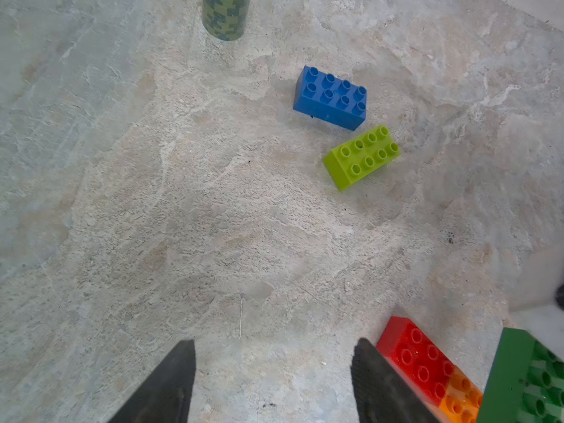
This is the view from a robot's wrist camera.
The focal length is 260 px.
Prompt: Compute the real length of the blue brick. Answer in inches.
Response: 2.5 inches

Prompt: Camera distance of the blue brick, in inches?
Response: 8.7 inches

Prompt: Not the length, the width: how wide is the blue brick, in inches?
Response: 1.4 inches

